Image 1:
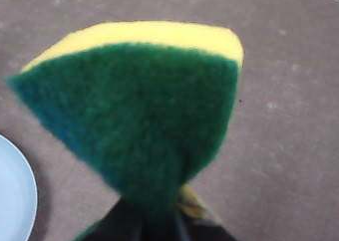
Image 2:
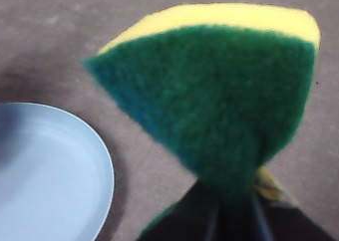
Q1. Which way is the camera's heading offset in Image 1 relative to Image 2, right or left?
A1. right

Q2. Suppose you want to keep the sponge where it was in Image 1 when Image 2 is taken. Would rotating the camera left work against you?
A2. yes

